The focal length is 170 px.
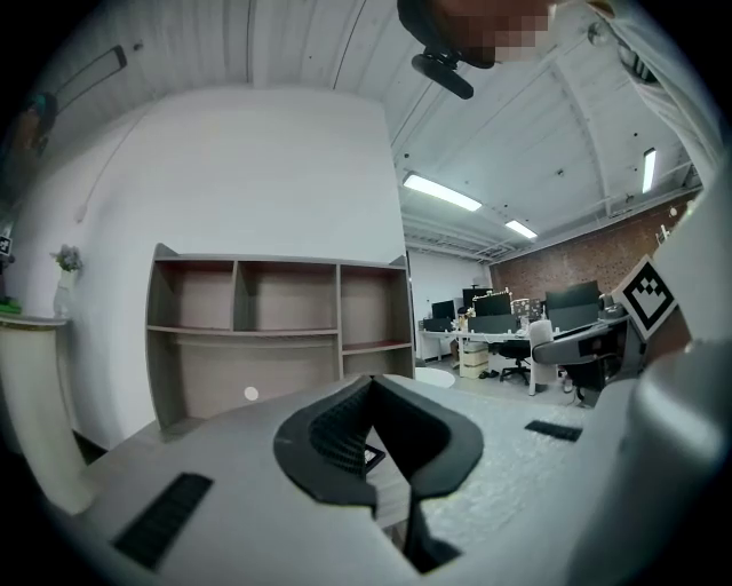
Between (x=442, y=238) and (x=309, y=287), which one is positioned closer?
(x=309, y=287)

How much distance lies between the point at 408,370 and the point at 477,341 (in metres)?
2.73

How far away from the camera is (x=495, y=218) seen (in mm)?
2867

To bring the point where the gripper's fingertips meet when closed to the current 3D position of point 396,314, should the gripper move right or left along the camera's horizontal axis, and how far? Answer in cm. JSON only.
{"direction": "right", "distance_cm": 10.5}

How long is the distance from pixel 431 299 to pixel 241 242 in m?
4.31

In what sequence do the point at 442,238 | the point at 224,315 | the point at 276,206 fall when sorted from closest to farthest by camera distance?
1. the point at 224,315
2. the point at 276,206
3. the point at 442,238

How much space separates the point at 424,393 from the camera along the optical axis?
3.21 inches

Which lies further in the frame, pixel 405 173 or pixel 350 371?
pixel 405 173

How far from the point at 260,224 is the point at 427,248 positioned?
4.23 meters

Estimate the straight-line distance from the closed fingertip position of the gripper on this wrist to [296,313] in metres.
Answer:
0.56

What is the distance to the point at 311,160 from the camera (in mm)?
735

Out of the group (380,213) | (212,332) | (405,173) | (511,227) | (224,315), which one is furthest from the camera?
(511,227)

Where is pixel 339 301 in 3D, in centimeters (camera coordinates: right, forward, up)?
(-8.9, 52.3, -3.2)

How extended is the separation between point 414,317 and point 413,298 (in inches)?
18.61

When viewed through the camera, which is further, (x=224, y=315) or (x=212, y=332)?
(x=224, y=315)

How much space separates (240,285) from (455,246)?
200.73 inches

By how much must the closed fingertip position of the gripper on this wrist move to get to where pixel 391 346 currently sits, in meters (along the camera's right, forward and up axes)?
(0.072, 0.462, -0.134)

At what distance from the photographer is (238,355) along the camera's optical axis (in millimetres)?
499

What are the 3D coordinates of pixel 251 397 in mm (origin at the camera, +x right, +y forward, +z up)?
(-414, 486, -377)

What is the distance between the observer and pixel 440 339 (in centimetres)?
412.0

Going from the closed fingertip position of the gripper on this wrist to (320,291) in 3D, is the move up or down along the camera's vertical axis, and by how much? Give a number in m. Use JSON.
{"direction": "up", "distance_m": 0.053}

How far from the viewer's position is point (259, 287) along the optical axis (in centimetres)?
56.9

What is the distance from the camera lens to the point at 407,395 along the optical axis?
8.1 cm

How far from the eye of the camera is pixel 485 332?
2301 mm

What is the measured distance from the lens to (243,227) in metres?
0.58

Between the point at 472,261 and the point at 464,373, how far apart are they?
3.88m

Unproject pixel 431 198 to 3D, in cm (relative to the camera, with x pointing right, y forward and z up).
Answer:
(104.6, 256.7, 153.2)
